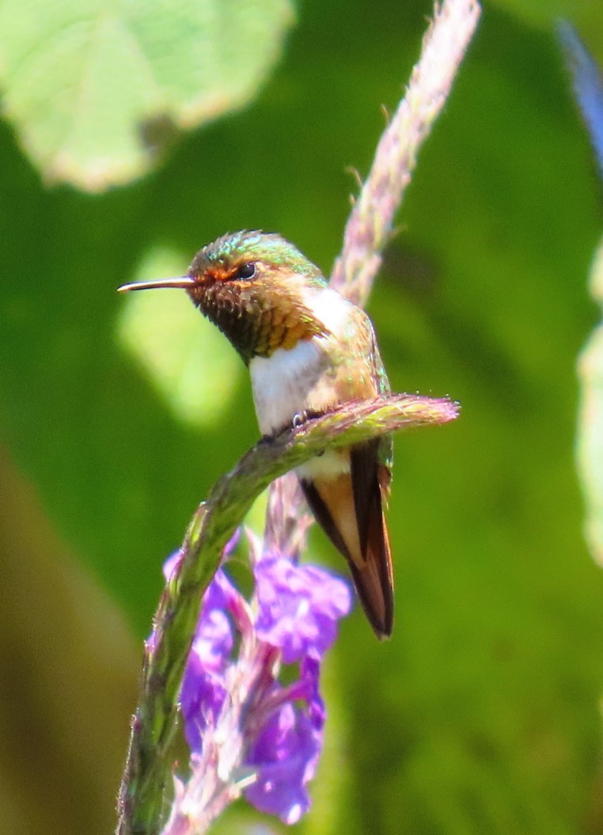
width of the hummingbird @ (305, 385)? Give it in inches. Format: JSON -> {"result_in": 0.8}
